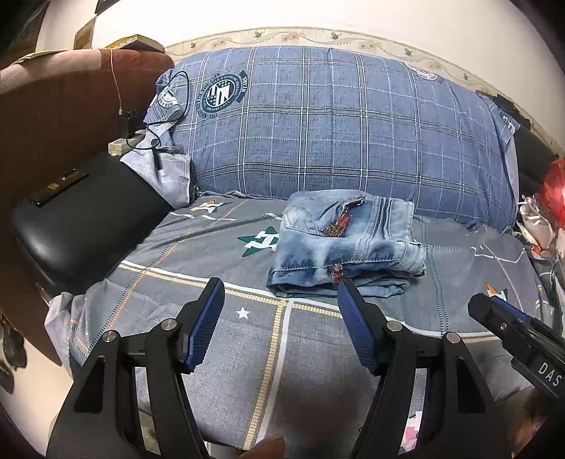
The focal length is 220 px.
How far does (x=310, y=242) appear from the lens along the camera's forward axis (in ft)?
0.868

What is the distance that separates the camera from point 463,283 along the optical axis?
27.5 centimetres

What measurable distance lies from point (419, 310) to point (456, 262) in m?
0.172

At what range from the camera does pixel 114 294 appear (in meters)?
0.260

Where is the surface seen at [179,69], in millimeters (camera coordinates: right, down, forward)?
(-324, -524, 503)

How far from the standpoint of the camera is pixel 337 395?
0.172 metres

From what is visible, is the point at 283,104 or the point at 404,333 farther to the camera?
the point at 283,104

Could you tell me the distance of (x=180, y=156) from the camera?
0.525 m

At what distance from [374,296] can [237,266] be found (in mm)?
207

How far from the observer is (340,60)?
1.465 ft

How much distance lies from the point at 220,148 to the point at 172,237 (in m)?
0.284

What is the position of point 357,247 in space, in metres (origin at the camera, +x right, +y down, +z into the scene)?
(0.089, 0.018, 0.240)

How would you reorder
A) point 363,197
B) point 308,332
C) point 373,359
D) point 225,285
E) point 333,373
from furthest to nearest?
point 363,197 > point 225,285 > point 308,332 > point 333,373 > point 373,359

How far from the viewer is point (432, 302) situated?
0.840 ft

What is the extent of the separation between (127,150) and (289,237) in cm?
53.9

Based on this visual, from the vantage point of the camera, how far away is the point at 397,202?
0.340 meters

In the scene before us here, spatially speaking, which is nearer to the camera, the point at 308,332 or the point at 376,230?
the point at 308,332

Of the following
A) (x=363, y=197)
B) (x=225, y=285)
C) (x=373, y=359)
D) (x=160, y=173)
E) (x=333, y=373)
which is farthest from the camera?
(x=160, y=173)

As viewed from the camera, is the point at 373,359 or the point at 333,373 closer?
the point at 373,359

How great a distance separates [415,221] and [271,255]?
1.208 ft

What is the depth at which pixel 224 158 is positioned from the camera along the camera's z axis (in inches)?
21.52

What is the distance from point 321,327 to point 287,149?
0.427 m

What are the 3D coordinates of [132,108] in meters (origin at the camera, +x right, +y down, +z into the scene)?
(-0.500, -0.414, 0.522)
